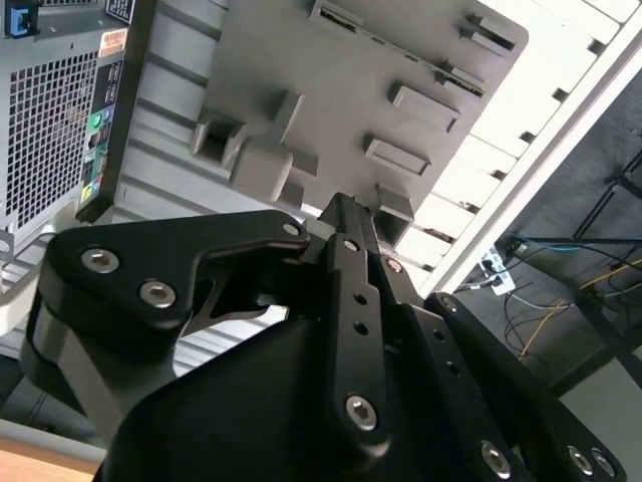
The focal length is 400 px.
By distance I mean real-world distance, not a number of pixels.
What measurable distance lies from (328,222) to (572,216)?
4.654 ft

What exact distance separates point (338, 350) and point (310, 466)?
21 mm

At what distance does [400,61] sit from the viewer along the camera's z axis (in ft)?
1.027

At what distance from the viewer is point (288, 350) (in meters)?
0.081

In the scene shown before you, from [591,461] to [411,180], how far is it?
0.993 ft

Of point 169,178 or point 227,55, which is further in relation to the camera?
point 169,178

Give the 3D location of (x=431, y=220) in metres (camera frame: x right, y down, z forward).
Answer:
(0.111, -0.017, 0.395)

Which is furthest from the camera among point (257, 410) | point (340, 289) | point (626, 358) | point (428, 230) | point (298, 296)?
point (626, 358)

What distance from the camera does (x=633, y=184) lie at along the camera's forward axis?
119.7 cm

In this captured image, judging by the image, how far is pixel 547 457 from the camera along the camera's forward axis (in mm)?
82

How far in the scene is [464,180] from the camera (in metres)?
0.372

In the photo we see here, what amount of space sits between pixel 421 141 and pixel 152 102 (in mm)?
237

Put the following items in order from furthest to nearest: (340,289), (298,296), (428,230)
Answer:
(428,230), (298,296), (340,289)

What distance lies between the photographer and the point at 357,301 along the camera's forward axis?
0.099 meters

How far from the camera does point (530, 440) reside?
0.287 feet

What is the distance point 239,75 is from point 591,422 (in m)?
1.877

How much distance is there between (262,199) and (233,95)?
0.149 m

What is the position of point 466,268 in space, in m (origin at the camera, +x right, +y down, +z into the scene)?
(0.157, 0.033, 0.423)

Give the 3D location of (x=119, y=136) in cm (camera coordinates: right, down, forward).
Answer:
(-17.3, -8.8, 34.2)

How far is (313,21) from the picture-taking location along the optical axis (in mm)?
301

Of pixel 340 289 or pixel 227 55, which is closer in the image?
pixel 340 289

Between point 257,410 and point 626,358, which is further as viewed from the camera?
point 626,358

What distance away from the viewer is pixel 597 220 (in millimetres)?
1280
